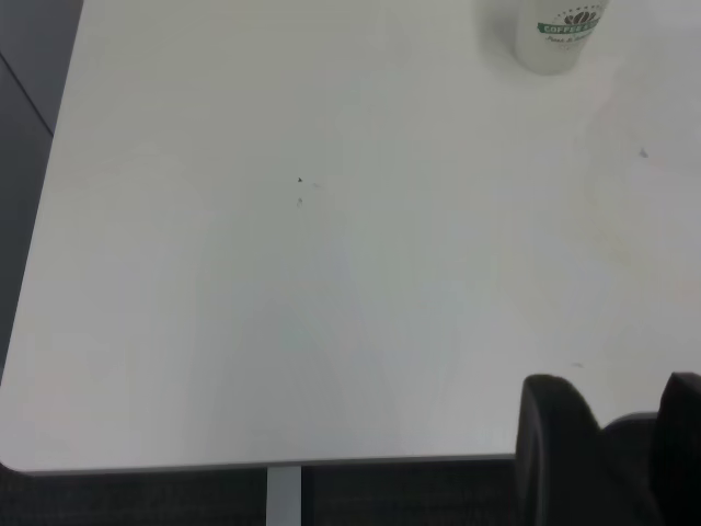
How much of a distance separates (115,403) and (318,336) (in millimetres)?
152

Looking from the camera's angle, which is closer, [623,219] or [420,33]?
[623,219]

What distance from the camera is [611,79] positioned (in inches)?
24.01

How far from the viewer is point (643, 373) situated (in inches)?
19.07

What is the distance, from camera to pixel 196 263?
20.99 inches

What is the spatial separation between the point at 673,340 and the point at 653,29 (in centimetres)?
31.6

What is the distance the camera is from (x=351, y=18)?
652mm

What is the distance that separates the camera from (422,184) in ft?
1.847

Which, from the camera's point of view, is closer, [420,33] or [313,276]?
[313,276]

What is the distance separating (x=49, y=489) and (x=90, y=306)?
0.894 meters

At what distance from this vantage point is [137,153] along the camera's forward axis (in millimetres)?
583

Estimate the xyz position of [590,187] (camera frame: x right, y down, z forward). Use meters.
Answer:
(0.192, -0.069, 0.558)

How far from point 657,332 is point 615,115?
0.204 metres

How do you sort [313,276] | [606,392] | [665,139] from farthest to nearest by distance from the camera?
1. [665,139]
2. [313,276]
3. [606,392]

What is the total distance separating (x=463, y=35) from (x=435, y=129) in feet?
0.378

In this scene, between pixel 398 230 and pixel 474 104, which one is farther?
pixel 474 104

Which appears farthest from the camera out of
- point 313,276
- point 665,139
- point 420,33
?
point 420,33

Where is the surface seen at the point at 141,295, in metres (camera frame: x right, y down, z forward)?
(-0.167, 0.019, 0.522)

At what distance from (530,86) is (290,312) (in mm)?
303

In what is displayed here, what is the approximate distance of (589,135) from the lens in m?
0.582

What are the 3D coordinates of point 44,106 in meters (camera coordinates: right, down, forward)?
(-0.396, -0.208, 0.857)

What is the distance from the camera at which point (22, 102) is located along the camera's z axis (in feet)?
2.688

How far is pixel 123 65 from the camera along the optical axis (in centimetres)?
62.9
